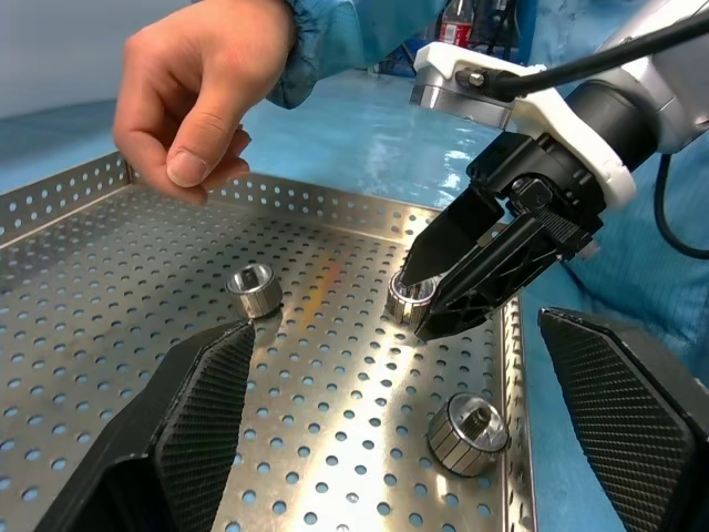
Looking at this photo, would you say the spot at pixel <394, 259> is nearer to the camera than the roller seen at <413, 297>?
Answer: No
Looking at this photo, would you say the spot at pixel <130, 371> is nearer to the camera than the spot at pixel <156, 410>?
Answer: No
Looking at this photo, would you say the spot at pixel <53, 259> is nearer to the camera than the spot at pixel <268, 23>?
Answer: No
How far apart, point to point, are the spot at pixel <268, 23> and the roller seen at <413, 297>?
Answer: 19.8 centimetres
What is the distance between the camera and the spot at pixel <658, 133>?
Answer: 19.2 centimetres
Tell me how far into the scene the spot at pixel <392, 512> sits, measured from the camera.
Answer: 20.4 centimetres
